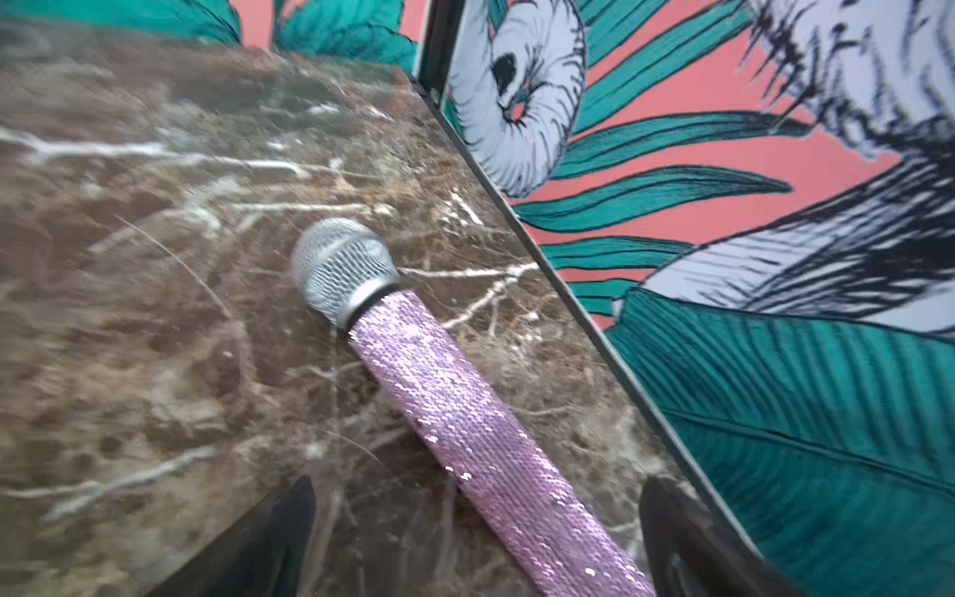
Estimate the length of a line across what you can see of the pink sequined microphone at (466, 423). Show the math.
Actual size ≈ 3.5 cm
Opposite edges: (431, 451), (499, 398)
Size in pixels = √((499 - 431)² + (451 - 398)²) = 86 px
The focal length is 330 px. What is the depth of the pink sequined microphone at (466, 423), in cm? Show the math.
Depth = focal length × actual size / size in pixels = 330 × 3.5 / 86 = 13.4 cm
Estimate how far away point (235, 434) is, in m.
0.140
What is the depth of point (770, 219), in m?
0.212
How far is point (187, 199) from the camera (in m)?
0.196
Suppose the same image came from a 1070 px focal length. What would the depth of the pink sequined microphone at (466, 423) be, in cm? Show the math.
Depth = focal length × actual size / size in pixels = 1070 × 3.5 / 86 = 43.5 cm
